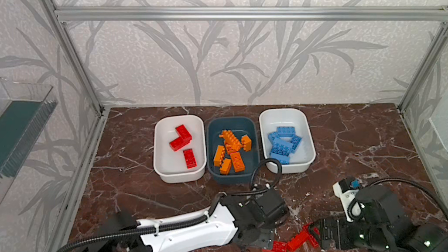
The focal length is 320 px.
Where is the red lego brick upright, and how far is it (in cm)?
(184, 139), 109.1 cm
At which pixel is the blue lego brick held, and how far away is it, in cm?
(282, 132), 113.2 cm
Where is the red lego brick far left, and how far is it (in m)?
(178, 143), 1.095 m
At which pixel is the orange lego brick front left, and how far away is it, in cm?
(238, 162), 104.6 cm
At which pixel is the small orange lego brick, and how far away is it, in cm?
(245, 142), 106.9 cm
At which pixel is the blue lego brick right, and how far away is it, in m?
(273, 137), 1.107 m
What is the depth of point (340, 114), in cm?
121.4
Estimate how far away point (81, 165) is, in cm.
111.7
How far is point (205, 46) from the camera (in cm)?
107.0
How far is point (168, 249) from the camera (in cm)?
48.2
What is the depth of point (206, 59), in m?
1.112
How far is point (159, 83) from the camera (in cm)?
118.6
